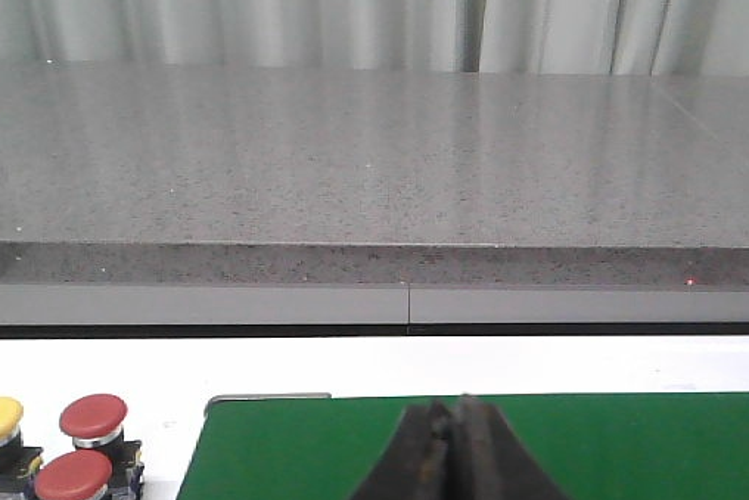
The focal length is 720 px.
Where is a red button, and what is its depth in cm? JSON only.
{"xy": [92, 415], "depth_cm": 44.4}
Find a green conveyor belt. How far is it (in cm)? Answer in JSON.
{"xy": [724, 487], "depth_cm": 41.0}
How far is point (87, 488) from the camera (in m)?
0.39
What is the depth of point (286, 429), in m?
0.44
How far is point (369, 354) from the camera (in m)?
0.63
